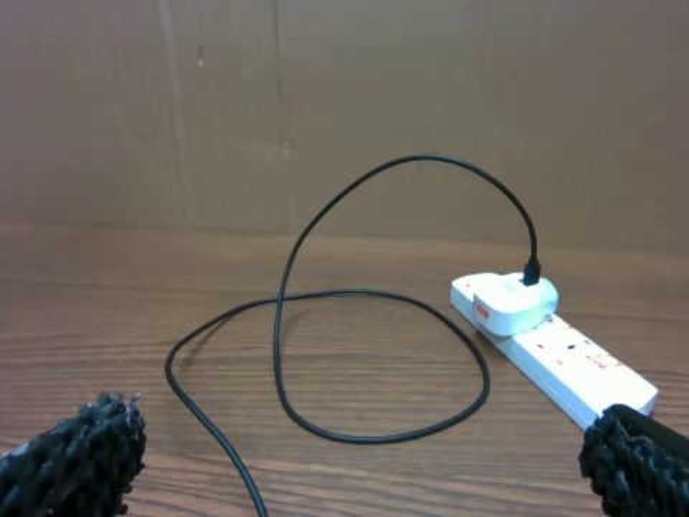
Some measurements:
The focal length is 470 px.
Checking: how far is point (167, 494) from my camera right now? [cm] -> Somewhere near 28.9 centimeters.
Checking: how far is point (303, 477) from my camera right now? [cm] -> Somewhere near 29.5 centimeters.
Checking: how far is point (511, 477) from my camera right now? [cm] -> Somewhere near 28.7 centimeters.
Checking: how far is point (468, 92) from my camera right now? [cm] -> Somewhere near 54.1 centimeters.
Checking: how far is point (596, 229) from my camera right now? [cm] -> Somewhere near 58.2 centimeters.
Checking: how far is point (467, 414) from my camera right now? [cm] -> Somewhere near 33.5 centimeters.
